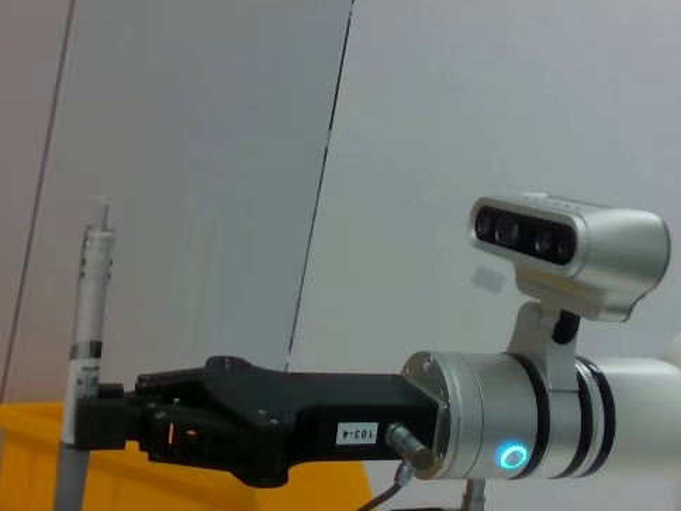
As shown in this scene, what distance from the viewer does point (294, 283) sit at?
88.8 centimetres

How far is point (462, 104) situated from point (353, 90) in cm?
11.6

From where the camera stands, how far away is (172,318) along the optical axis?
2.280ft

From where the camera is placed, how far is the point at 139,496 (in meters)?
0.465

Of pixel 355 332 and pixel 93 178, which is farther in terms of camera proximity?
pixel 355 332

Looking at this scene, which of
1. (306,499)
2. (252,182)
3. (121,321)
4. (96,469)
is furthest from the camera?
(252,182)

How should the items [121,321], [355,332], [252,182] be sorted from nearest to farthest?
[121,321] < [252,182] < [355,332]

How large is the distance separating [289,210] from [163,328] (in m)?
0.213

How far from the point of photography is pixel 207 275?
28.87 inches

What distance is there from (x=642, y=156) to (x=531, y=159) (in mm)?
100

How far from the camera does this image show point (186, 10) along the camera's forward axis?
2.148 ft

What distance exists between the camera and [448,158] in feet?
2.821

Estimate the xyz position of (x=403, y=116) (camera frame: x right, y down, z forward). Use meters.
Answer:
(0.064, -0.142, 0.879)

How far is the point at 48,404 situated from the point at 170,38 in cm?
27.9

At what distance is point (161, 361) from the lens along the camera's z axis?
0.690 meters

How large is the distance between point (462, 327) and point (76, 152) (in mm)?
421

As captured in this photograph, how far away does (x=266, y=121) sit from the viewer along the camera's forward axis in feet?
2.570

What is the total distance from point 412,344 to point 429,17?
330 mm

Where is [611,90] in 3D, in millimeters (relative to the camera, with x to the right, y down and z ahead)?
(253, -154, 814)

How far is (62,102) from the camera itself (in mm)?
553

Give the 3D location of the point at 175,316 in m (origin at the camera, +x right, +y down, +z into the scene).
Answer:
(-0.135, 0.050, 0.698)

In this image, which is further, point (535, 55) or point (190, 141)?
point (535, 55)

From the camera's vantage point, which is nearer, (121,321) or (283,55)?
(121,321)
